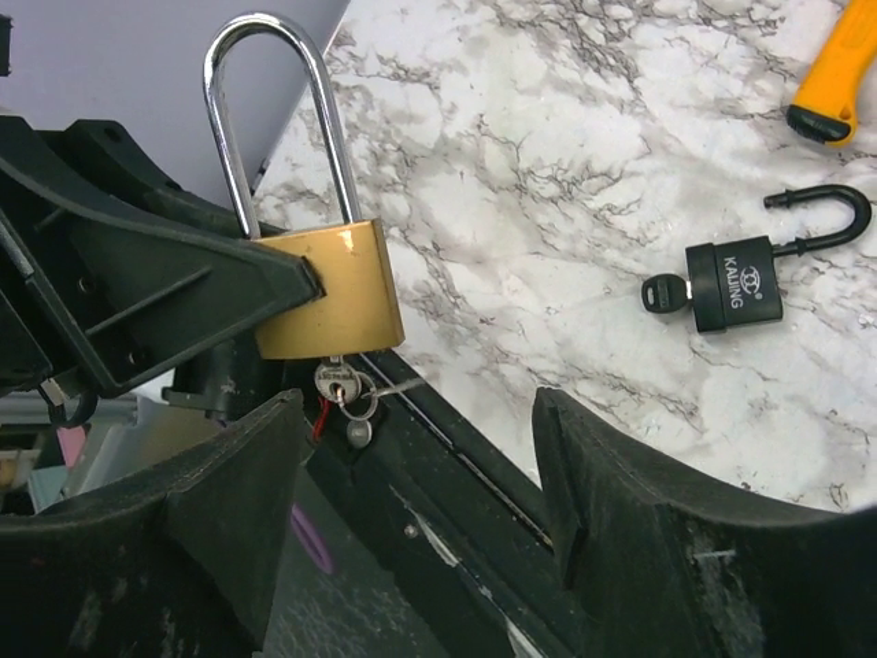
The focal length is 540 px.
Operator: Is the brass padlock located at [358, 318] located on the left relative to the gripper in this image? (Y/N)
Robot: Y.
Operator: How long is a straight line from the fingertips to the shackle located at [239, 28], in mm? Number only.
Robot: 130
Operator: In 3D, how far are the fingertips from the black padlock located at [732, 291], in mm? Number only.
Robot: 256
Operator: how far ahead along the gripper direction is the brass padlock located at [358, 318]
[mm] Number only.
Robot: 42
